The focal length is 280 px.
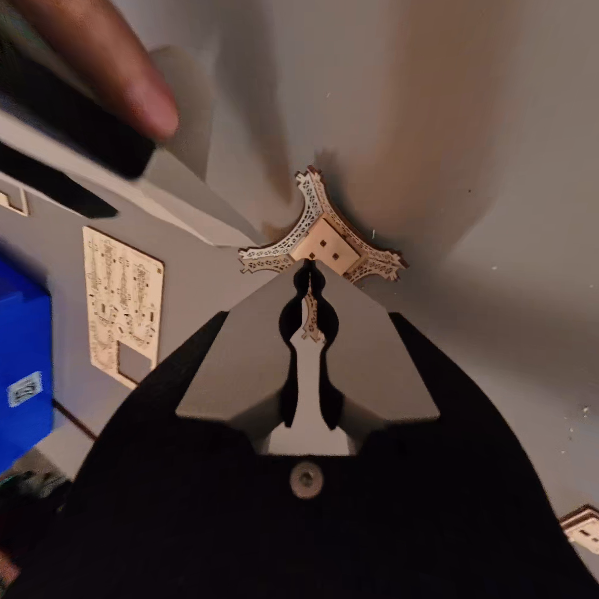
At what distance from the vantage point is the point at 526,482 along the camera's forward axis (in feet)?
0.174

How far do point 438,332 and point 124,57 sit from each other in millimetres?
183

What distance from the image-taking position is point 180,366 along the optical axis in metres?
0.078

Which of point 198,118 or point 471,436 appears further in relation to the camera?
point 198,118

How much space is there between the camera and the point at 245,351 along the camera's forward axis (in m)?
0.083

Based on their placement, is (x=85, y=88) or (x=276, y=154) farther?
(x=276, y=154)

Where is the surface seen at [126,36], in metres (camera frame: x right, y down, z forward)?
(-0.046, -0.071, 0.073)

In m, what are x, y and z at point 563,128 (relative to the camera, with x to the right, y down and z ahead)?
(0.116, -0.075, 0.114)

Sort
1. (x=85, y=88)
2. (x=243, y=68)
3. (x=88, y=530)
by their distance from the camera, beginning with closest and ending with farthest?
(x=88, y=530), (x=85, y=88), (x=243, y=68)

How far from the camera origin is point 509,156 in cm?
12.4

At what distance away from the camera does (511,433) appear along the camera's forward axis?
61 mm

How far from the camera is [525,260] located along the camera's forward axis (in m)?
0.137

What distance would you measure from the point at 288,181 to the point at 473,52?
106 millimetres

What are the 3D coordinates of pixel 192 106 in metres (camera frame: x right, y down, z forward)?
(-0.040, -0.072, 0.102)

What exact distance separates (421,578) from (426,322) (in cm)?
14.3

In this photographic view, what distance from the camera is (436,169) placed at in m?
0.138

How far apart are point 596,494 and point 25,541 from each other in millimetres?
1937

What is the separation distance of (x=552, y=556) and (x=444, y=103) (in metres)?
0.161

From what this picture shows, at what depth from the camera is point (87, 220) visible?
249 millimetres

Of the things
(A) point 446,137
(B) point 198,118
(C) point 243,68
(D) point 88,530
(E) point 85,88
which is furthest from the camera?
(C) point 243,68

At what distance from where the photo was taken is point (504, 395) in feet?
0.540

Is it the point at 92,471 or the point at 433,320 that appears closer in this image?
the point at 92,471

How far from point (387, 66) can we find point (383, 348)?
0.454 ft
